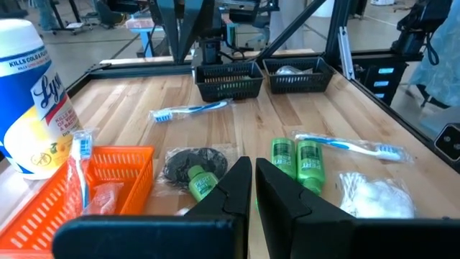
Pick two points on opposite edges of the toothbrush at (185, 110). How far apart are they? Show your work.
True span: about 16.9 cm
Opposite edges: (153, 117), (229, 102)
Apparent span = sqrt((229 - 153)^2 + (117 - 102)^2) = 77 px
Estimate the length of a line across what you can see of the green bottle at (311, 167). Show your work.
True span: about 3.7 cm
Opposite edges: (297, 167), (323, 167)
Apparent span = 323 - 297 = 26 px
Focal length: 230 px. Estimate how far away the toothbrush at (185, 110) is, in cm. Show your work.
Distance = focal length * true span / apparent span = 230 * 16.9 / 77 = 50.5 cm
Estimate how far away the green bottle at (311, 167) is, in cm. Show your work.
Distance = focal length * true span / apparent span = 230 * 3.7 / 26 = 32.7 cm
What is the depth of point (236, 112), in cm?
50.2
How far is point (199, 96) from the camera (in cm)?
57.5
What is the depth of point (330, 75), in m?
0.532
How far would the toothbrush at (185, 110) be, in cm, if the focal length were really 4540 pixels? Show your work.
Distance = focal length * true span / apparent span = 4540 * 16.9 / 77 = 996.4 cm
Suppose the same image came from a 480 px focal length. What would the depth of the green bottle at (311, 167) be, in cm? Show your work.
Distance = focal length * true span / apparent span = 480 * 3.7 / 26 = 68.3 cm
